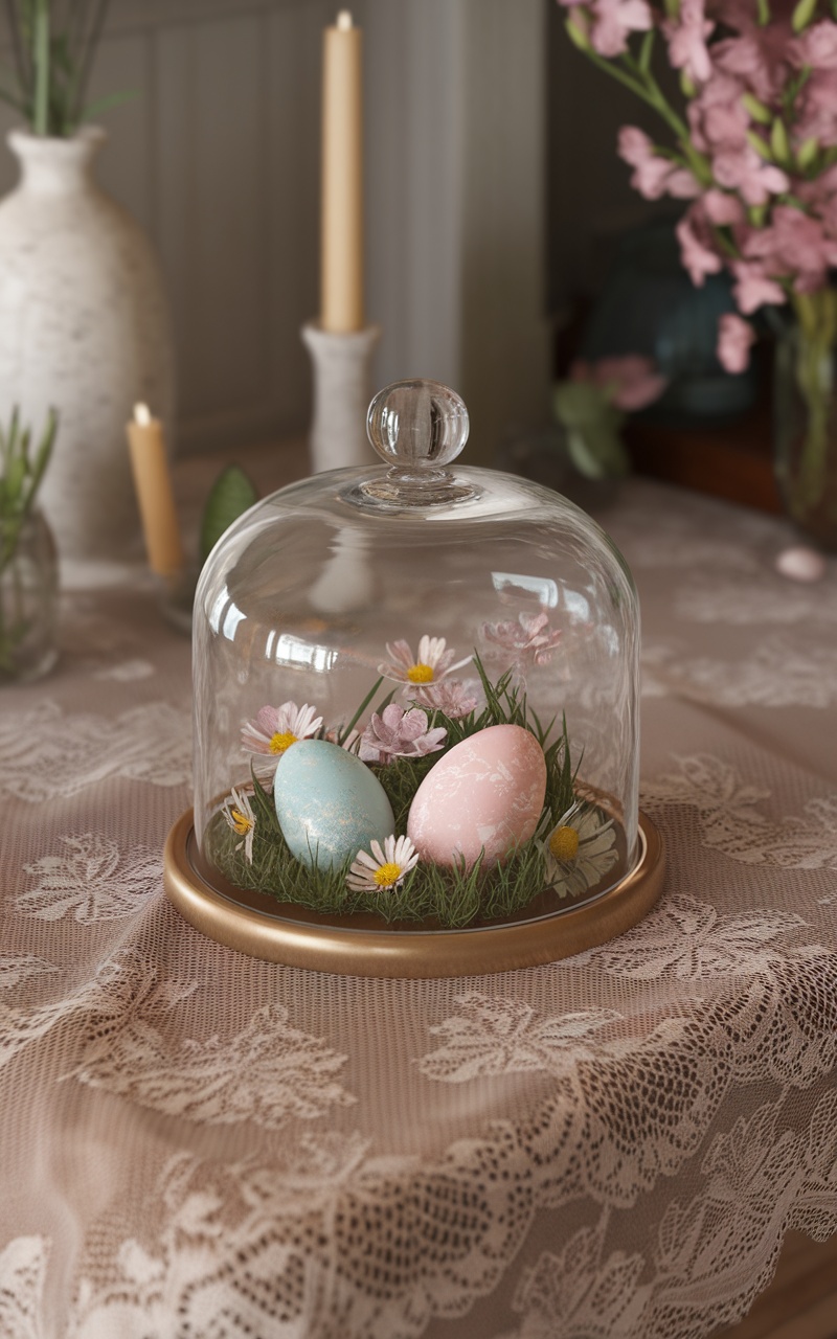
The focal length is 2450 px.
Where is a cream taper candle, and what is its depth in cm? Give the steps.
Pixel: (342, 178)
Edges: (342, 9), (342, 334)
Span in the image = 334 − 9 = 325 px
True span ≈ 17.6 cm
Depth = focal length × true span ÷ span in the image = 2450 × 17.6 ÷ 325 = 132.7 cm
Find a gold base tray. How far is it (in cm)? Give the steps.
Pixel: (401, 946)
Edges: (172, 902), (630, 926)
Span in the image = √((630 − 172)² + (926 − 902)²) = 459 px
True span ≈ 17.0 cm
Depth = focal length × true span ÷ span in the image = 2450 × 17.0 ÷ 459 = 90.7 cm
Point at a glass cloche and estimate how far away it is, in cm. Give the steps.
Pixel: (416, 718)
Edges: (412, 971), (421, 381)
Span in the image = √((421 − 412)² + (971 − 381)²) = 590 px
True span ≈ 23.1 cm
Depth = focal length × true span ÷ span in the image = 2450 × 23.1 ÷ 590 = 95.9 cm
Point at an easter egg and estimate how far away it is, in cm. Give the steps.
Pixel: (479, 798)
Edges: (422, 857), (536, 740)
Span in the image = √((536 − 422)² + (857 − 740)²) = 163 px
True span ≈ 6.1 cm
Depth = focal length × true span ÷ span in the image = 2450 × 6.1 ÷ 163 = 91.7 cm
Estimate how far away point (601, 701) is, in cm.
100.5
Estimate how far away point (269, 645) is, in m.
0.975
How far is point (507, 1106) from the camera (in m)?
0.837
